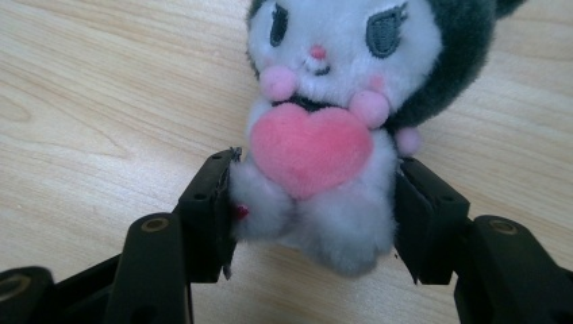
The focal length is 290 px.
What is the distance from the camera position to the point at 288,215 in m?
0.078

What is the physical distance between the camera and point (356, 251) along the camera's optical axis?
0.074 metres

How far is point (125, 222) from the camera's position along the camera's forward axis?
0.131 m

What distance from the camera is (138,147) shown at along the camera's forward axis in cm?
13.0

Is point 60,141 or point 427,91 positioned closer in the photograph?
point 427,91

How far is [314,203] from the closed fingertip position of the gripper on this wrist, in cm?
3.8

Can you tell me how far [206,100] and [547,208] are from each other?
154 mm

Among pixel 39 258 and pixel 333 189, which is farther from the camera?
pixel 39 258

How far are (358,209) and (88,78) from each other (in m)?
0.130

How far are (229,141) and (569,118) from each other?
144mm

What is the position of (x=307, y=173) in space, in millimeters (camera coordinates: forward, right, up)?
(73, 5, -3)

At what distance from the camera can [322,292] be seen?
5.05 inches

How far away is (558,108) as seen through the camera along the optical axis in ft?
0.402

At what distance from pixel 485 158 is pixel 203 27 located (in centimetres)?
13.4

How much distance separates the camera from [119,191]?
13.1 centimetres

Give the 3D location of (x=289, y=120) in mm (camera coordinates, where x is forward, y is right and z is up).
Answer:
(75, 1, 10)

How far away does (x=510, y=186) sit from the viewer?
0.410ft

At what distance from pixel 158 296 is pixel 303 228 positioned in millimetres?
39

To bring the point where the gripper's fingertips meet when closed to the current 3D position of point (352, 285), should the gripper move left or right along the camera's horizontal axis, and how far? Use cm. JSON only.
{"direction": "right", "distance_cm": 2.0}

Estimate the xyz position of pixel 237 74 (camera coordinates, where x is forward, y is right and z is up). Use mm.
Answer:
(127, -21, 38)

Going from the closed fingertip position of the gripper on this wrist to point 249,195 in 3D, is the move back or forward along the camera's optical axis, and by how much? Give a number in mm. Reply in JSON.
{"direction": "back", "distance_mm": 32}

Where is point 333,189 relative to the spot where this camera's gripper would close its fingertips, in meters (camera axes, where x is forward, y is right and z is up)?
(-0.038, 0.003, -0.001)

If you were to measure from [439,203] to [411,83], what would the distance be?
0.032 metres

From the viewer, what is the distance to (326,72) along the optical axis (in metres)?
0.076

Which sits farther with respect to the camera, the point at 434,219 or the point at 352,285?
the point at 352,285
